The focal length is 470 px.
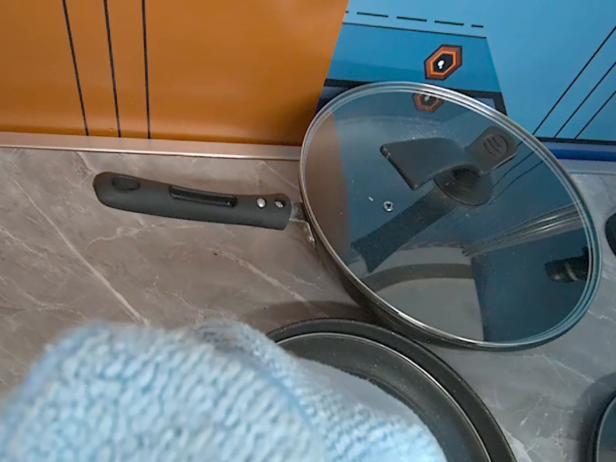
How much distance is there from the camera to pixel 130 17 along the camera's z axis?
464 millimetres

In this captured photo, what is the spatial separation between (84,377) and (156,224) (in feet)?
1.43

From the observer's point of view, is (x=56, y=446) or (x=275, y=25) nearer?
(x=56, y=446)

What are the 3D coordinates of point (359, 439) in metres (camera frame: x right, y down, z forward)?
(0.010, 0.038, 0.090)

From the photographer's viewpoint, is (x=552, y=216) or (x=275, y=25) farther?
(x=552, y=216)

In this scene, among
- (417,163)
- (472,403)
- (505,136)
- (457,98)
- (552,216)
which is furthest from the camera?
(457,98)

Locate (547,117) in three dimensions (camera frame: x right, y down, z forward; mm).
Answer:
(321, -141, 683)

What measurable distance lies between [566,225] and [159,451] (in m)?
0.54

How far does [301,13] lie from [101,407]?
48.7 cm

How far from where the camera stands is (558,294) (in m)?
0.47

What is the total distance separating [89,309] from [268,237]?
19.4 centimetres

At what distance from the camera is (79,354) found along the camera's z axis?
0.238 ft

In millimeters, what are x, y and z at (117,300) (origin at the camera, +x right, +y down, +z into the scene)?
(-182, 62, 428)

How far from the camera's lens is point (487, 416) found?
1.345ft

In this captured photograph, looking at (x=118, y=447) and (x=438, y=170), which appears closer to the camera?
(x=118, y=447)

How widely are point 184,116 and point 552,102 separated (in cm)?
47.8

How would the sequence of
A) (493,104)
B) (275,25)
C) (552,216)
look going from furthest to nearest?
1. (493,104)
2. (552,216)
3. (275,25)

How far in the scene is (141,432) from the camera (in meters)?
0.07

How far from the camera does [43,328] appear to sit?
0.40 meters

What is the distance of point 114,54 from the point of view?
48.9 cm

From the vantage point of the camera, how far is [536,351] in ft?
1.69

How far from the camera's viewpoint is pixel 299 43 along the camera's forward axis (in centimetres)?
52.3

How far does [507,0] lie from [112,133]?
0.46 m
